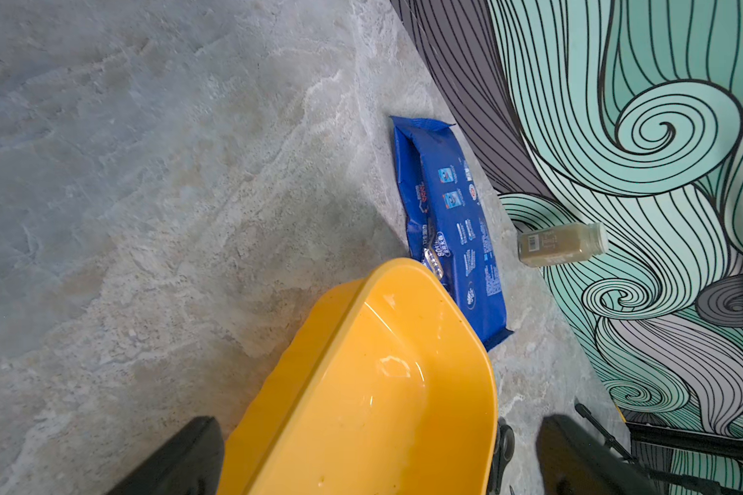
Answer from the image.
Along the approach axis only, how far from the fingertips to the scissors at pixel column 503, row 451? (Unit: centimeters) Roughly 16.8 centimeters ahead of the tips.
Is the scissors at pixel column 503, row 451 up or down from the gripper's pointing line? It's down in the gripper's frame.
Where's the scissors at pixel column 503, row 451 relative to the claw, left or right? Right, judging by the image.
